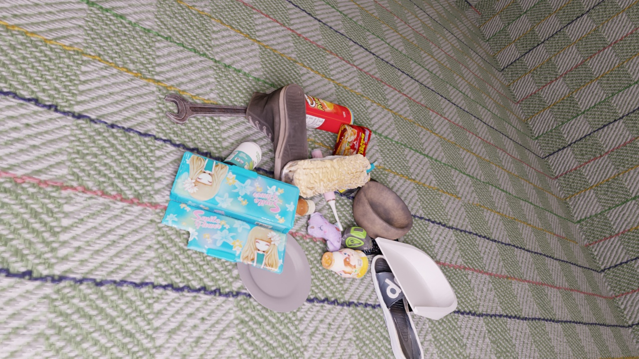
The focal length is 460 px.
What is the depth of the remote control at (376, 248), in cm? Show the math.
Edges: (362, 251), (398, 239)
Physical span across the line of sight ≈ 9.5 cm
Span in the image = √((398 − 362)² + (251 − 239)²) = 38 px
Depth = focal length × physical span / span in the image = 460 × 9.5 / 38 = 115.0 cm
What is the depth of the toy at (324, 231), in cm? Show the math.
Edges: (309, 217), (340, 245)
Physical span across the line of sight ≈ 9.5 cm
Span in the image = √((340 − 309)² + (245 − 217)²) = 42 px
Depth = focal length × physical span / span in the image = 460 × 9.5 / 42 = 104.0 cm
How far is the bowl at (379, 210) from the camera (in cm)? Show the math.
Edges: (357, 191), (404, 234)
Physical span across the line of sight ≈ 16.2 cm
Span in the image = √((404 − 357)² + (234 − 191)²) = 64 px
Depth = focal length × physical span / span in the image = 460 × 16.2 / 64 = 116.4 cm
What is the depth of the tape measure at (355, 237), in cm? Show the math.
Edges: (341, 239), (371, 239)
Physical span across the line of sight ≈ 7.0 cm
Span in the image = 371 − 341 = 30 px
Depth = focal length × physical span / span in the image = 460 × 7.0 / 30 = 107.3 cm
